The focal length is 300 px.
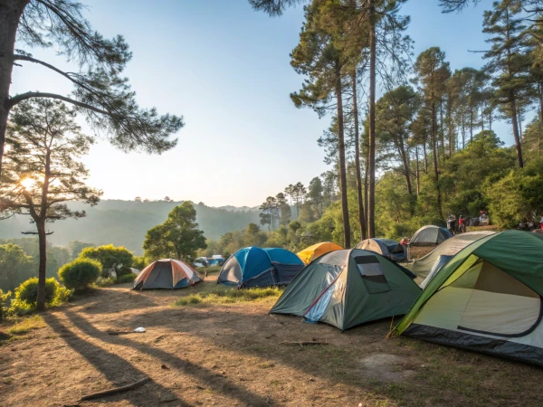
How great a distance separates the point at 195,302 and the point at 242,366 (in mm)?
5722

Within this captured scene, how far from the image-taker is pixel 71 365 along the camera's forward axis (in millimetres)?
4628

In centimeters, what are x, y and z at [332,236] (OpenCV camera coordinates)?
(753, 399, 3573)

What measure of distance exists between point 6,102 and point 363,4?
10384 millimetres

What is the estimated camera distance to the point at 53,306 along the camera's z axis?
12.1 metres

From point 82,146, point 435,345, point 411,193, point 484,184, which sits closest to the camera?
point 435,345

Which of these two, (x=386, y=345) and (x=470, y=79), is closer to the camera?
(x=386, y=345)

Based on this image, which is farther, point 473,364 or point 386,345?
point 386,345

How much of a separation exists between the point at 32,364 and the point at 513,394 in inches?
250

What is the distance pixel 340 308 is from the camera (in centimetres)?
552

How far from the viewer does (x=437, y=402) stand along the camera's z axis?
289 centimetres

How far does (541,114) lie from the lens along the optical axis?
885 inches

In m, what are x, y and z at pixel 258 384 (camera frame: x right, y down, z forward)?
(-0.14, 2.14, 3.58)

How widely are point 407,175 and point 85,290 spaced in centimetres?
2474

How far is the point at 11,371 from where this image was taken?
451cm

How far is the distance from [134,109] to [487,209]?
21.4 m

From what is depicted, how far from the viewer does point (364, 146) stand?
23.6m

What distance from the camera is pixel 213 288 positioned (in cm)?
1268

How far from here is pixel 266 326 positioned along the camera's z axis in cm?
605

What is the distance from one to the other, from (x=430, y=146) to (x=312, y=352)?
1025 inches

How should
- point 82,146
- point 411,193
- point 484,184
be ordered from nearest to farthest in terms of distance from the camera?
1. point 82,146
2. point 484,184
3. point 411,193

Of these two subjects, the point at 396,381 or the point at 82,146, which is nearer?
the point at 396,381

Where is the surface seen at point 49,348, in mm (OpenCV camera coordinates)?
(-3834, 2536, 5635)
